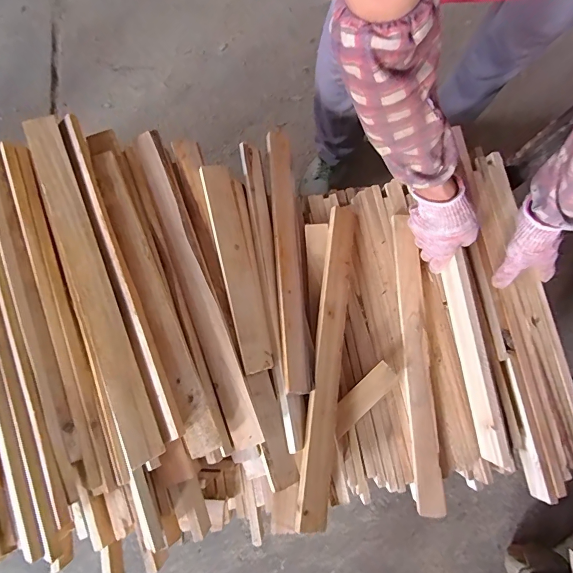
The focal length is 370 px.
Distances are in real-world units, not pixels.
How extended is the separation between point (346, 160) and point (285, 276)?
0.477 m

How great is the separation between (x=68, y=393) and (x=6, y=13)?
3.801 feet

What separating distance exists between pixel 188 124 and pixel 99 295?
2.150ft

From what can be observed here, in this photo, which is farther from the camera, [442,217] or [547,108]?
[547,108]

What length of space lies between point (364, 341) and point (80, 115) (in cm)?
94.3

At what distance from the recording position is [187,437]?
1.584ft

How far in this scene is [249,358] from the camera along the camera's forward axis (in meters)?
0.527

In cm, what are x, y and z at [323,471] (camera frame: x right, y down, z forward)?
(5.2, 26.0, 52.4)

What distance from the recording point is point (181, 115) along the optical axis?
98.9 centimetres

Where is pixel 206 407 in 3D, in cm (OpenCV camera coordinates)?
(-10.7, 16.1, 49.3)

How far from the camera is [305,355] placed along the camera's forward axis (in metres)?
0.552

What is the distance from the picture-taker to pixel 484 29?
2.141ft

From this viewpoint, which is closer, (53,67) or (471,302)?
(471,302)

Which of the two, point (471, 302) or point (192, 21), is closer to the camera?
point (471, 302)

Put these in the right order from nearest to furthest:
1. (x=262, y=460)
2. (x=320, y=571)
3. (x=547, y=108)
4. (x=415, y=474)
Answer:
(x=262, y=460) < (x=415, y=474) < (x=320, y=571) < (x=547, y=108)

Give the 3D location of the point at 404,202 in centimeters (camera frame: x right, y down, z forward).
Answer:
(21.0, -14.9, 65.9)

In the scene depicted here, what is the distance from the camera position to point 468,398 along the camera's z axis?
60.1cm

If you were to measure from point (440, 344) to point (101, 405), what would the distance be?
1.704ft

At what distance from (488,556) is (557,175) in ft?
2.750

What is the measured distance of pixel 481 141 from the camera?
103.9 centimetres

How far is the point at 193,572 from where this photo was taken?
808 mm

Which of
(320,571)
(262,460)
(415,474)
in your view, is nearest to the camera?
(262,460)

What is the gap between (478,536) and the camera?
83.2 centimetres
